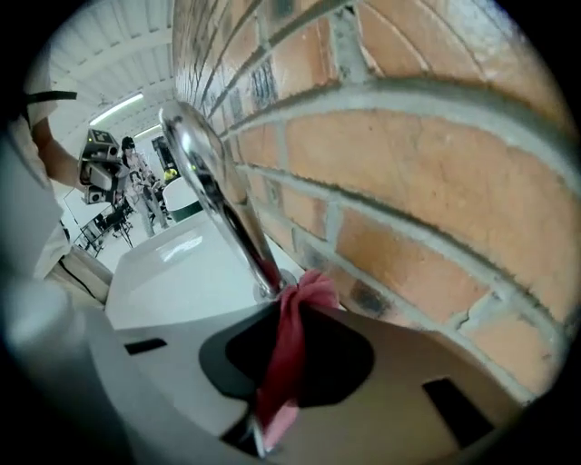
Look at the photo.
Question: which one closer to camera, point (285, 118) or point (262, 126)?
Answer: point (285, 118)

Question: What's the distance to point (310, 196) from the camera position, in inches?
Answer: 5

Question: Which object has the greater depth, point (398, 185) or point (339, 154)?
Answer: point (339, 154)

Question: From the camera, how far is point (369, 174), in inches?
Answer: 3

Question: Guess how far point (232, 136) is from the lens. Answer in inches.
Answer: 8

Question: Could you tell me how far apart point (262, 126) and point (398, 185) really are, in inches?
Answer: 6

